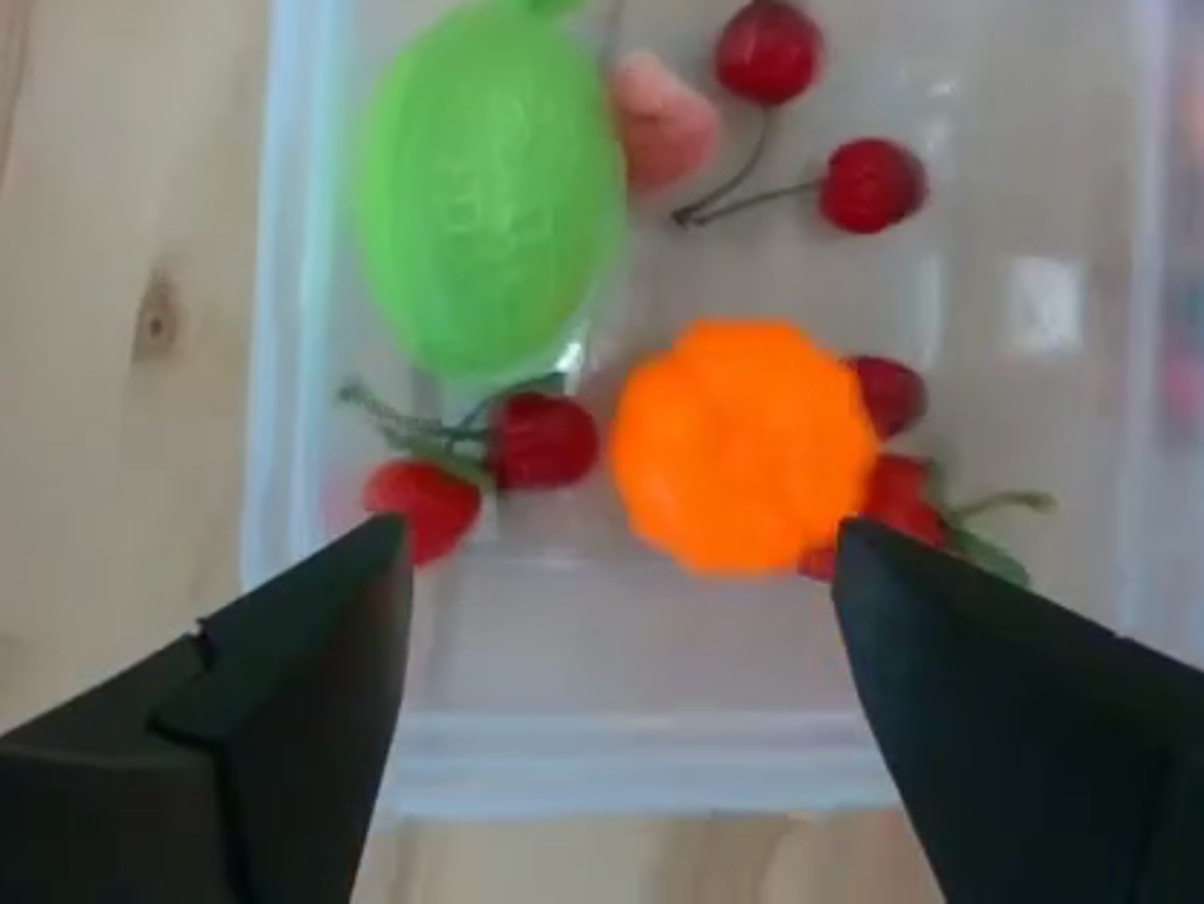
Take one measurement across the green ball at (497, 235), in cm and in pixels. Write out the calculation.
Actual span ≈ 6.7 cm
Opposite edges: (446, 11), (529, 375)
Apparent span = sqrt((529 - 446)^2 + (375 - 11)^2) = 373 px
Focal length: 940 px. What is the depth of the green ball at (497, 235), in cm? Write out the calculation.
Distance from the camera = focal length * actual span / apparent span = 940 * 6.7 / 373 = 16.9 cm
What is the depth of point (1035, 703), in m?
0.070
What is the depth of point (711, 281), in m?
0.216
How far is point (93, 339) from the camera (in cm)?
19.1
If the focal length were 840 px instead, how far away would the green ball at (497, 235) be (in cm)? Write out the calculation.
Distance from the camera = focal length * actual span / apparent span = 840 * 6.7 / 373 = 15.1 cm
